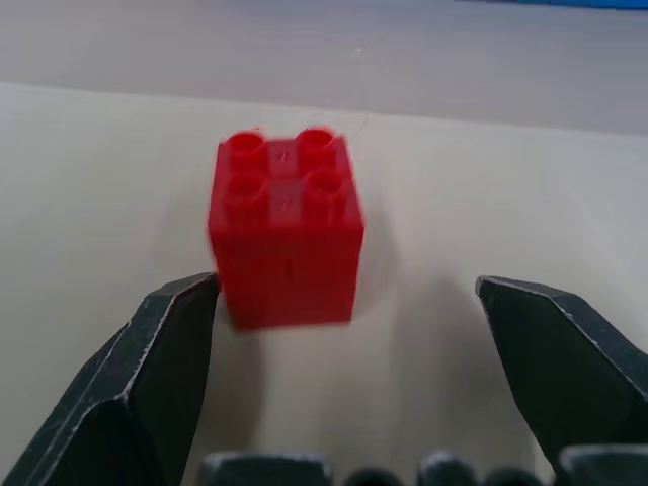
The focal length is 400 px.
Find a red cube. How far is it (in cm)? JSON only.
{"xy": [287, 223], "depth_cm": 8.4}
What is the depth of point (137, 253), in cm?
11.6
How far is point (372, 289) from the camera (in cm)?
11.2
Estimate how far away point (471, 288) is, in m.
0.113
